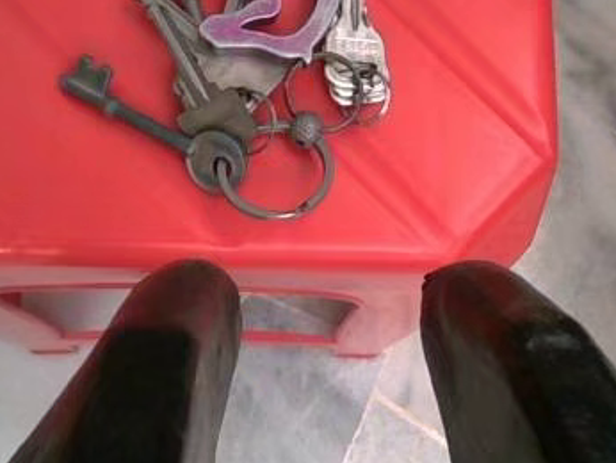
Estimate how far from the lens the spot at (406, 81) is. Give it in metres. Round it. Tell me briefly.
Seen from the camera, the spot at (406, 81) lies at a depth of 0.23 metres.

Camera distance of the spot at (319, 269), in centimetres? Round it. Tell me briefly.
The camera is separated from the spot at (319, 269) by 22 centimetres.

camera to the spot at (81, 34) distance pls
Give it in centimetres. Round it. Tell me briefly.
Seen from the camera, the spot at (81, 34) lies at a depth of 22 centimetres.

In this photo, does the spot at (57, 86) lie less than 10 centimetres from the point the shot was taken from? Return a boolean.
false

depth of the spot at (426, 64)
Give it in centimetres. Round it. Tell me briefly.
The depth of the spot at (426, 64) is 23 centimetres.

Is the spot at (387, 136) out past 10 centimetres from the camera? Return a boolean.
true

